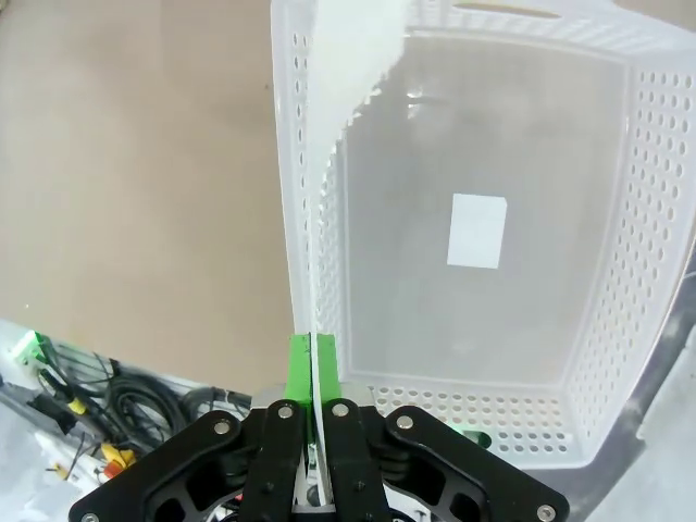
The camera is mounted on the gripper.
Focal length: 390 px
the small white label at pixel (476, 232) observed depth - 250 millimetres
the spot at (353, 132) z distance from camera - 237 millimetres
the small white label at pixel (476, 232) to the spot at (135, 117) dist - 266 millimetres
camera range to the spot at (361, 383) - 319 millimetres
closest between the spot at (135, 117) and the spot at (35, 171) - the spot at (135, 117)
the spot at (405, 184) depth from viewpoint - 246 millimetres
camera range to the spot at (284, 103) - 168 millimetres
